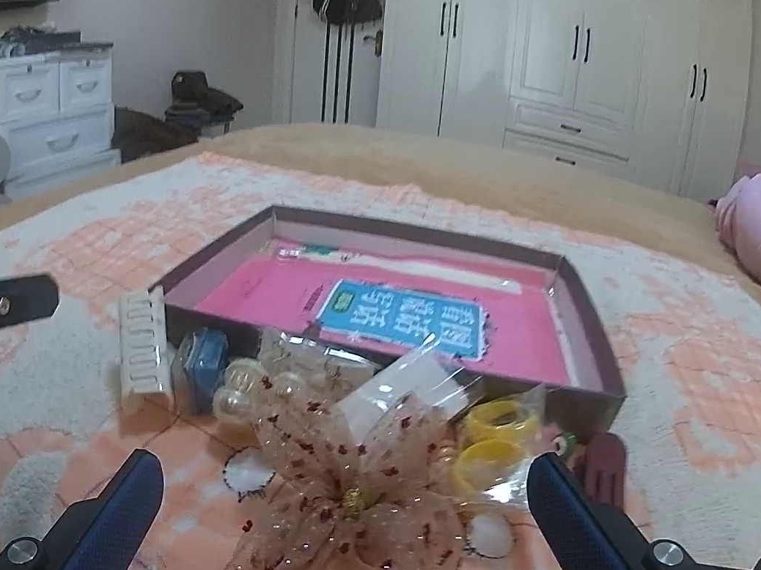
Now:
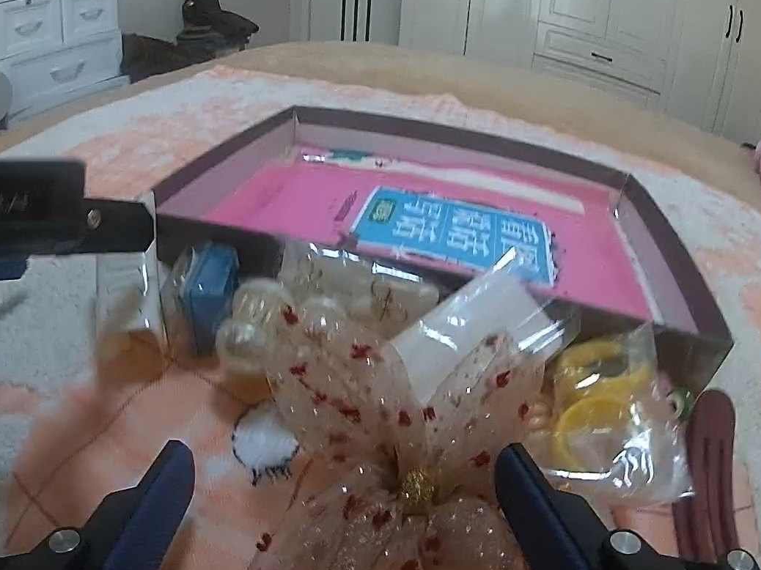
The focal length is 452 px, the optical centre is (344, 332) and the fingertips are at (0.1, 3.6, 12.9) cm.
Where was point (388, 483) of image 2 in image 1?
[333, 496]
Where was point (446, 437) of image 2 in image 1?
[372, 463]
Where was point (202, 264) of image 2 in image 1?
[201, 346]
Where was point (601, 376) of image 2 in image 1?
[495, 425]
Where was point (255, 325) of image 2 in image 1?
[241, 391]
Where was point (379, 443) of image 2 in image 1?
[327, 468]
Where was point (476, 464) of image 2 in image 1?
[391, 482]
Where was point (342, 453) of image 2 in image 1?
[300, 473]
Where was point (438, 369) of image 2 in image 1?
[370, 421]
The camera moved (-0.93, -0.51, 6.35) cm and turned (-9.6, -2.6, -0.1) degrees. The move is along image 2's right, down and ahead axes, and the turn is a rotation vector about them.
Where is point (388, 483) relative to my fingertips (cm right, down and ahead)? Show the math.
Match in image 1: (333, 496)
Lens distortion: small
Without the rotation = (333, 496) rotated by (9.6, 2.6, 0.1) degrees = (353, 414)
Parallax in y = 414 − 483 = -69 px
Pixels from centre = 414 − 332 = 82 px
Depth = (focal length × move down − pixels from centre × move ahead) ÷ parallax = (452 × (-0.51) − 82 × 6.35) ÷ (-69) = (-230.52 − 520.7) ÷ (-69) = -751.22 ÷ (-69) = 10.9 cm
Right of the camera ≈ 1.1 cm
Down from the camera ≈ 3.8 cm
From the fingertips = (right, down, depth) − fingertips = (1.1, 3.8, 10.9) − (0.1, 3.6, 12.9) = (1.0, 0.2, -2.0) cm
Would the fingertips close on that exact spot? yes
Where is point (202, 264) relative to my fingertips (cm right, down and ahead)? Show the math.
Match in image 1: (201, 346)
Lens distortion: small
Without the rotation = (201, 346) rotated by (9.6, 2.6, 0.1) degrees = (222, 270)
Parallax in x = 222 − 202 = 20 px
Pixels from centre = 222 − 344 = -122 px
Depth = (focal length × move right − pixels from centre × move ahead) ÷ parallax = (452 × (-0.93) − (-122) × 6.35) ÷ 20 = (-420.36 − (-774.7)) ÷ 20 = 354.34 ÷ 20 = 17.7 cm
Right of the camera ≈ -5.8 cm
Down from the camera ≈ -2.8 cm
From the fingertips = (right, down, depth) − fingertips = (-5.8, -2.8, 17.7) − (0.1, 3.6, 12.9) = (-5.9, -6.4, 4.8) cm
Would the fingertips close on that exact spot? no
